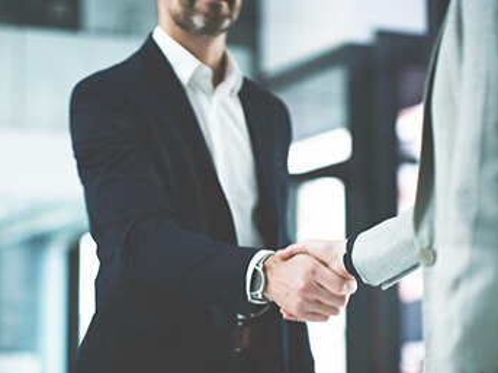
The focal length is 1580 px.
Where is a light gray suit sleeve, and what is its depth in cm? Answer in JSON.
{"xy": [386, 251], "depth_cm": 233.7}
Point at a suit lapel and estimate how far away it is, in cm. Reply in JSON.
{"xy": [260, 164], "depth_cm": 267.5}
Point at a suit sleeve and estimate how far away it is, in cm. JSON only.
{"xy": [144, 206], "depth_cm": 250.0}
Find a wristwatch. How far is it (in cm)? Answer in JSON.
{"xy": [259, 282], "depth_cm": 246.0}
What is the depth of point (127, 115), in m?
2.59
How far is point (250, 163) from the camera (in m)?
2.68
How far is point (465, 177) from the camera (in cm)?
195.5
